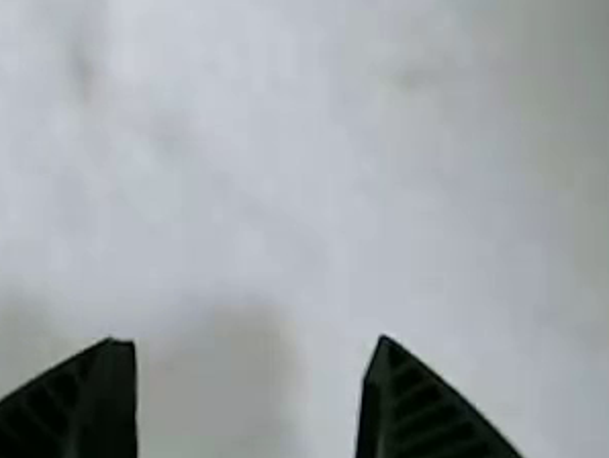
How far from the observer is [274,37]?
0.151 m

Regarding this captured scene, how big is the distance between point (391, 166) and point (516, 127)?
21mm

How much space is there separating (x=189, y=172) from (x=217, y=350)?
28 mm

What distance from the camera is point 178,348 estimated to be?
5.56 inches

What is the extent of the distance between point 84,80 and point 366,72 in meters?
0.046

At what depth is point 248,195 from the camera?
14.6 cm

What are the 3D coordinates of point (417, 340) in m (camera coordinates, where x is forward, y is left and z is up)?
(0.147, -0.017, -0.017)

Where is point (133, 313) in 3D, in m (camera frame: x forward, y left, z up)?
(0.141, 0.026, -0.013)

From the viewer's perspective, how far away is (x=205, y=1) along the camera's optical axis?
0.493 feet

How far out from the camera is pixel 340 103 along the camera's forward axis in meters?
0.151

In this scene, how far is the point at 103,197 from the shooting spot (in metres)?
0.143

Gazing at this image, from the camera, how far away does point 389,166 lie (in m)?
0.150

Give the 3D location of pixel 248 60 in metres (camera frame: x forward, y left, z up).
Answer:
(0.150, 0.009, 0.027)

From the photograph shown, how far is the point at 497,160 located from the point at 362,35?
29 mm

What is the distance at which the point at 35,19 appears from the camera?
0.479ft

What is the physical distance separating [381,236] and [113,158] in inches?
1.74

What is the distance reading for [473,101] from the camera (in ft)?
0.504
